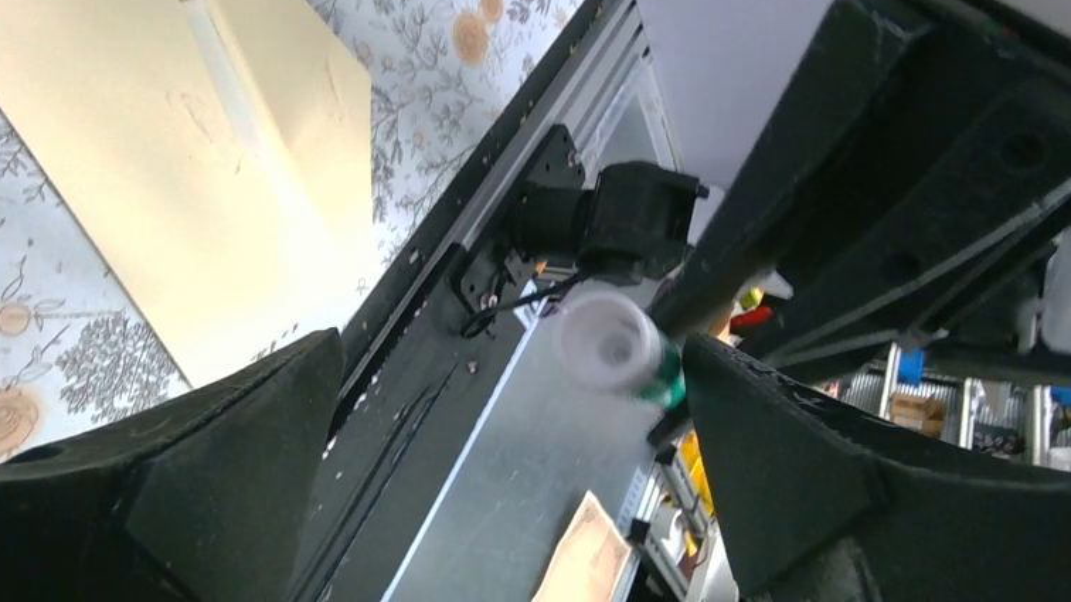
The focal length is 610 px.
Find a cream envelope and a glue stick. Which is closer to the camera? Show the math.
Cream envelope: pixel (179, 88), depth ≈ 29.2 cm
Glue stick: pixel (618, 354), depth ≈ 12.3 cm
Depths: 12.3 < 29.2
Closer to the camera: glue stick
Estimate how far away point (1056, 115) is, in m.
0.116
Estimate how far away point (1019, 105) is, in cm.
11.9
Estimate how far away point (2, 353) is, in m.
0.246
